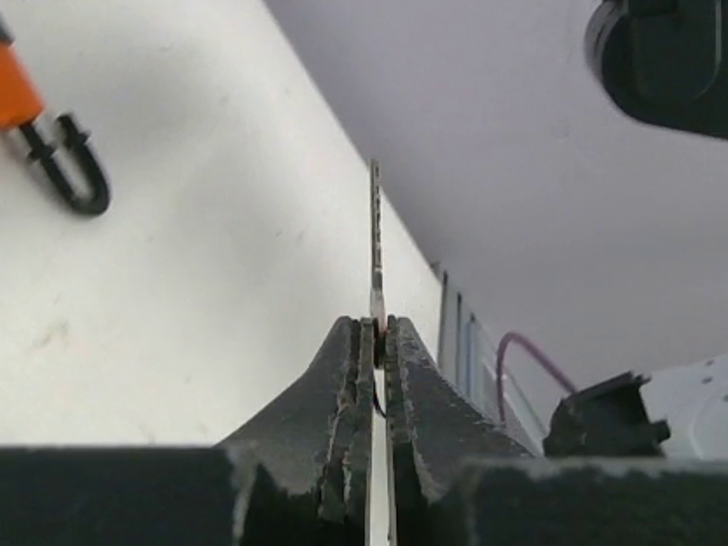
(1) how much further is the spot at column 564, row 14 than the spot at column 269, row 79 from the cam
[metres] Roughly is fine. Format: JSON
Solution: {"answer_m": 0.08}
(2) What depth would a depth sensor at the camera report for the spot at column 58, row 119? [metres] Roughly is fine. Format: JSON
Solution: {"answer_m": 0.27}
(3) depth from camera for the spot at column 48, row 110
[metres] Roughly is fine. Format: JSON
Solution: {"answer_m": 0.27}
